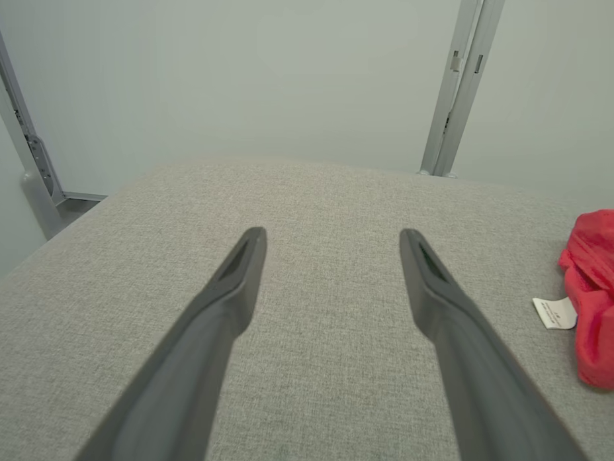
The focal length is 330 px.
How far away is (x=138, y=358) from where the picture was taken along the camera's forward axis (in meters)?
0.206

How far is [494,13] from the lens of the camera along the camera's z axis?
1.849 feet

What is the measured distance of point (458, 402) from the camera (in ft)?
0.211

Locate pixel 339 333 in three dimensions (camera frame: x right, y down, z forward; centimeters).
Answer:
(2.2, 7.0, 22.0)

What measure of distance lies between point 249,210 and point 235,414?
7.88 inches

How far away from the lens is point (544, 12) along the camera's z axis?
549 mm

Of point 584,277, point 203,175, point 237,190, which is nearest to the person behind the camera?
point 584,277

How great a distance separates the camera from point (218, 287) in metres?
0.081

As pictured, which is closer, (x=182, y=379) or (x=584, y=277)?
(x=182, y=379)

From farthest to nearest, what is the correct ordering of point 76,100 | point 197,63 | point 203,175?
point 76,100 > point 197,63 > point 203,175

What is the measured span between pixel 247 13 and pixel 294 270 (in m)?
0.596

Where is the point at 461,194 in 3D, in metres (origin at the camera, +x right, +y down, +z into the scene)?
(0.193, -0.045, 0.391)

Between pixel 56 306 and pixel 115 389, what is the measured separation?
9.3 centimetres

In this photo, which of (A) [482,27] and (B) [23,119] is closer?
(A) [482,27]

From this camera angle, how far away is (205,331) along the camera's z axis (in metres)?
0.071

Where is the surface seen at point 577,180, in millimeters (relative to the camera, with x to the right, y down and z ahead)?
(642, -118, 717)

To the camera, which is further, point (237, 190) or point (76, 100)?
point (76, 100)

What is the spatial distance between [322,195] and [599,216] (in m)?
0.261

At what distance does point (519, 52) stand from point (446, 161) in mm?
252

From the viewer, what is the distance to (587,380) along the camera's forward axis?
187 millimetres

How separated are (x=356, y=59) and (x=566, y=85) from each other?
0.432 metres

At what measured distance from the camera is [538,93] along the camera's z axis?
24.65 inches

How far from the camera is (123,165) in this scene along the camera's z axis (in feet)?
2.805
